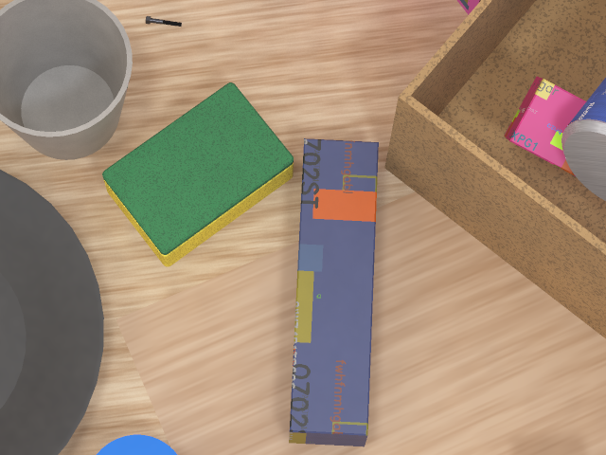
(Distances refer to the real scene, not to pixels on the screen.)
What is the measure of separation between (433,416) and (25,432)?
23.5 centimetres

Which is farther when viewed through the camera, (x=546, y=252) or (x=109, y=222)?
(x=109, y=222)

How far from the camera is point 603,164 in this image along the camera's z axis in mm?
931

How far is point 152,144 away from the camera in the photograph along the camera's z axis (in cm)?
101.9

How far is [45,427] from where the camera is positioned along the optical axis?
3.233 feet

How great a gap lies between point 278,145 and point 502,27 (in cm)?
15.4

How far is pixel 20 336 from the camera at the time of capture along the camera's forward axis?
3.326 ft

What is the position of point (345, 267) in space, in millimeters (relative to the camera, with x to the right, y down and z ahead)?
(24, 23, 993)

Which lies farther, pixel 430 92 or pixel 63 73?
pixel 63 73

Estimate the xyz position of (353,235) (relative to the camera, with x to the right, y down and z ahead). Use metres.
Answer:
(0.029, 0.005, 0.998)

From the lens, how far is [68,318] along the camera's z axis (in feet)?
3.301

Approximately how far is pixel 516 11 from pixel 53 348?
1.122 feet

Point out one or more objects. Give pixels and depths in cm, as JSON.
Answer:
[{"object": "sponge", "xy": [199, 173], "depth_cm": 101.4}]

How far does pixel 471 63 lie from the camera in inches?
40.62

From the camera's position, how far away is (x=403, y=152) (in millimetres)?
1003

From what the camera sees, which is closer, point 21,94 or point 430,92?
point 430,92

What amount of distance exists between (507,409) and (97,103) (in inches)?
12.13

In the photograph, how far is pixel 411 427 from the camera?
1.005 m
